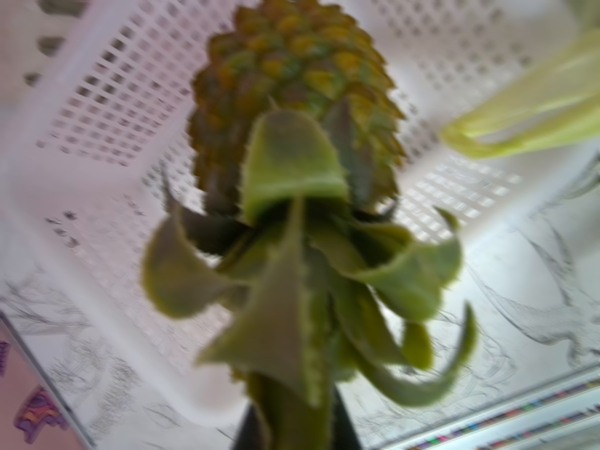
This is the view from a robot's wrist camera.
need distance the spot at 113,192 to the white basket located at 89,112 Roughly 8.6cm.
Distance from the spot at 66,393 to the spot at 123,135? Roughly 35.2cm.
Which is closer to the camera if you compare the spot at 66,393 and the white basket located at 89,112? The white basket located at 89,112.
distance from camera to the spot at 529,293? Roughly 27.8cm.
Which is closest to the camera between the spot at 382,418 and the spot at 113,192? The spot at 113,192.
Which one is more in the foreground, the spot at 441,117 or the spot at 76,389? The spot at 441,117.
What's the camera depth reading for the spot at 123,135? Roughly 25.4cm.
